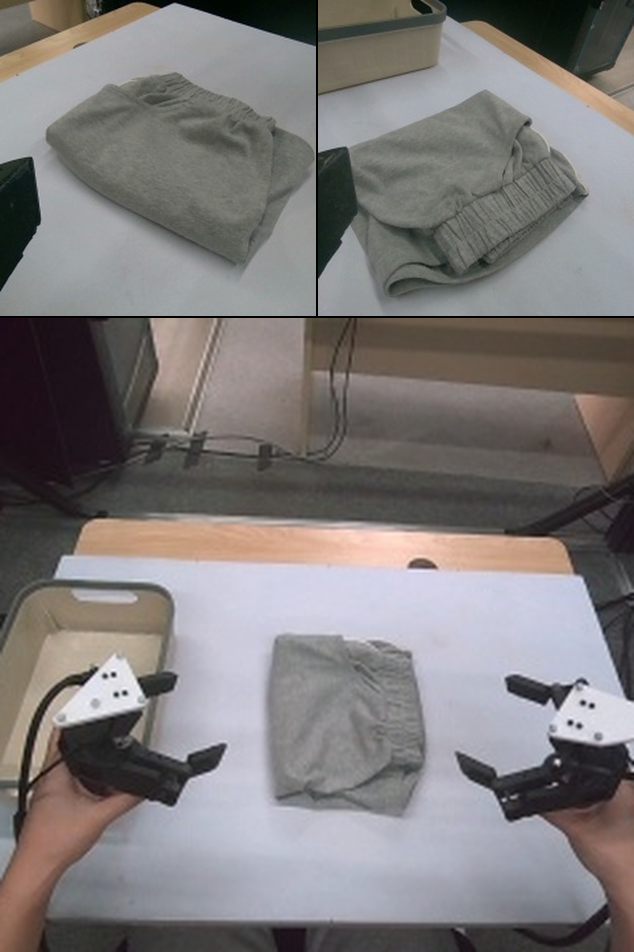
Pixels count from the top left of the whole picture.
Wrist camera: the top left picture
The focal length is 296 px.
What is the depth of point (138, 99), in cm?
32.3
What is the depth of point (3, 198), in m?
0.072
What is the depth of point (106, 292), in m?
0.220
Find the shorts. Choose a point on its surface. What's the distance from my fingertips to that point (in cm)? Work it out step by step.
Where the fingertips would meet: pixel (178, 168), depth ≈ 11.2 cm
Shorts: pixel (183, 156), depth ≈ 29.5 cm
Ahead = object depth - fingertip depth = 29.5 - 11.2 = 18.3 cm
Right of the fingertips ≈ 2.2 cm
Down from the fingertips ≈ -0.8 cm
Straight-line distance = √(ahead² + right² + down²) = √(18.3² + 2.2² + (-0.8)²) = 18.4 cm
